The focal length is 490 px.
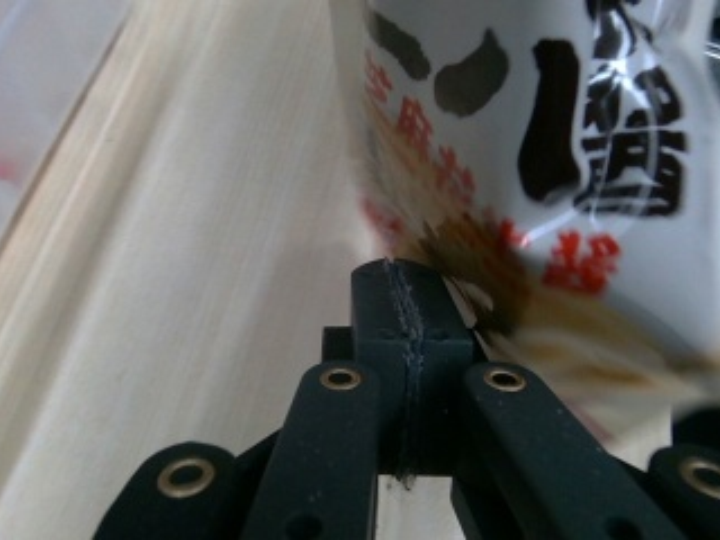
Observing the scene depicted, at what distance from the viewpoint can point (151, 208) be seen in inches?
6.47

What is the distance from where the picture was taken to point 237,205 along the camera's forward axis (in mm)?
169

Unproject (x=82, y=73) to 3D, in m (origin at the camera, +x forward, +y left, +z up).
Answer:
(0.166, 0.097, 0.068)

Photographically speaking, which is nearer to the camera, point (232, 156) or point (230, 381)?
point (230, 381)

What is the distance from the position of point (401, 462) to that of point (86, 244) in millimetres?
130

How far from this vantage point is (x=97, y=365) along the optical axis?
0.144 metres

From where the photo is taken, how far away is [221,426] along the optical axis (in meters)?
0.142

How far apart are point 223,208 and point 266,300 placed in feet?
0.121

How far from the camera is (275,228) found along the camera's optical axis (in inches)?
6.59

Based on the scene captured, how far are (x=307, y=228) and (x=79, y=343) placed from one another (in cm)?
7.9

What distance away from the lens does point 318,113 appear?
0.613 feet

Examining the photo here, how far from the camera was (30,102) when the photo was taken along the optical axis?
14.2cm

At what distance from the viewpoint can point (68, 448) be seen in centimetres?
13.5

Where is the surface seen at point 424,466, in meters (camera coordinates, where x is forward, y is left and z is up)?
(0.078, -0.010, -0.031)

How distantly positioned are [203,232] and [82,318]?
0.046m

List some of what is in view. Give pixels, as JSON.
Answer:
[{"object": "pouch", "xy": [547, 169]}]

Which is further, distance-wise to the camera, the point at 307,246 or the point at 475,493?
the point at 307,246
